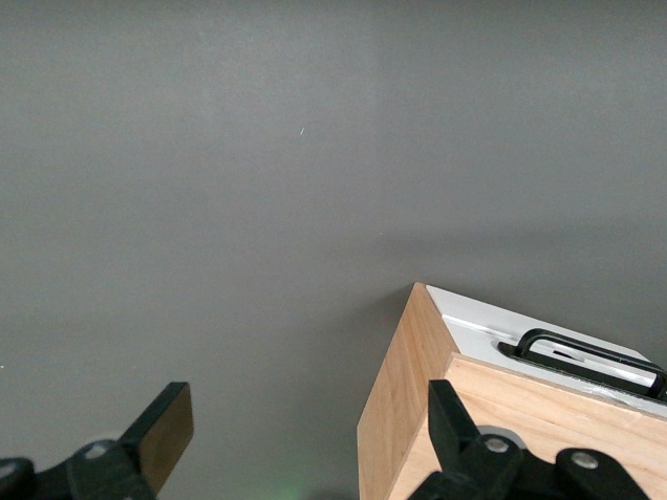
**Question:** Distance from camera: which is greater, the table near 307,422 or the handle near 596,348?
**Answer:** table

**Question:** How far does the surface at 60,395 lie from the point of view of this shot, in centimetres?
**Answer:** 63.7

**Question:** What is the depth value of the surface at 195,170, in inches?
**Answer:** 21.3

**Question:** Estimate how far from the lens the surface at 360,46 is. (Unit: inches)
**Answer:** 19.6

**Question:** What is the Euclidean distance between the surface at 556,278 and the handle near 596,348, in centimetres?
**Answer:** 16.5

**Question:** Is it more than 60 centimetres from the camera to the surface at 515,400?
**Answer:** No.

